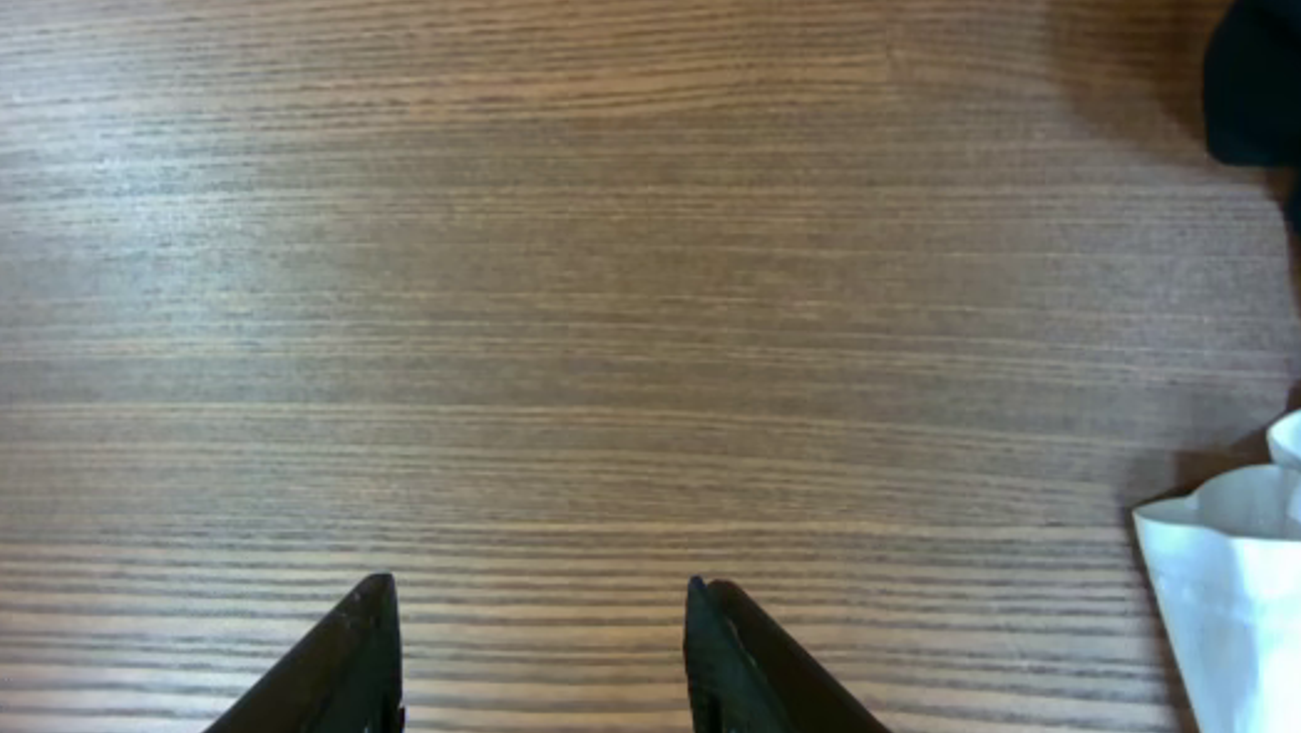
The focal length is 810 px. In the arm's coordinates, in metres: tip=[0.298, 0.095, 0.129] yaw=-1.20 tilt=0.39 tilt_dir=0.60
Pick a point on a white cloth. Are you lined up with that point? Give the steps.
White cloth: pixel (1255, 542)
Going straight down, the gripper lands at: (607, 413)
Offset right in the image ≈ 0.161 m
Offset up in the image ≈ -0.024 m
Image right, in the arm's axes = (cos(yaw), sin(yaw)) = (cos(-1.20), sin(-1.20)) = (0.362, -0.932)
Image up, in the arm's axes = (-sin(yaw), cos(yaw)) = (0.932, 0.362)
Move = offset right × image right + offset up × image up = 0.161 × (0.362, -0.932) + (-0.024) × (0.932, 0.362) = (0.036, -0.159) m
New position = tip + move = (0.298, 0.095) + (0.036, -0.159) = (0.334, -0.064) m
Distance to move = √(0.036² + (-0.159)²) = 0.163 m
Lined up (within 0.02 m)? 0.163 ≥ 0.02, so no
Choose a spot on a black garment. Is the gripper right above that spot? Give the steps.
Black garment: pixel (1282, 70)
Going straight down, the gripper lands at: (607, 413)
Offset right in the image ≈ 0.158 m
Offset up in the image ≈ 0.089 m
Image right, in the arm's axes = (cos(yaw), sin(yaw)) = (cos(-1.20), sin(-1.20)) = (0.362, -0.932)
Image up, in the arm's axes = (-sin(yaw), cos(yaw)) = (0.932, 0.362)
Move = offset right × image right + offset up × image up = 0.158 × (0.362, -0.932) + 0.089 × (0.932, 0.362) = (0.140, -0.115) m
New position = tip + move = (0.298, 0.095) + (0.140, -0.115) = (0.438, -0.020) m
Distance to move = √(0.140² + (-0.115)²) = 0.181 m
Lined up (within 0.02 m)? 0.181 ≥ 0.02, so no
